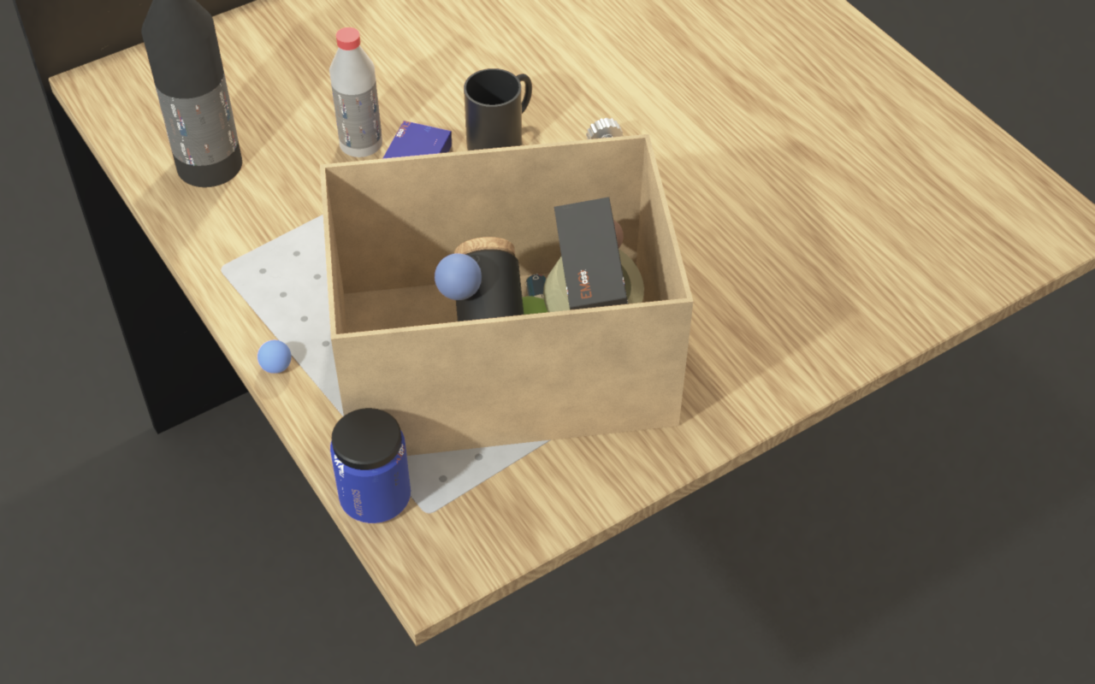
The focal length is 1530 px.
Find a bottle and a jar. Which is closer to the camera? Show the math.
Bottle: pixel (355, 97), depth ≈ 197.9 cm
Jar: pixel (370, 465), depth ≈ 160.2 cm
Compare the depths: 160.2 < 197.9
Answer: jar
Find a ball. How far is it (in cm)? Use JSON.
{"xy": [274, 356], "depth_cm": 179.4}
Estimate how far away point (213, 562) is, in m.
2.640
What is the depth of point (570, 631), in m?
2.557
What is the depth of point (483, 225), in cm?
183.9
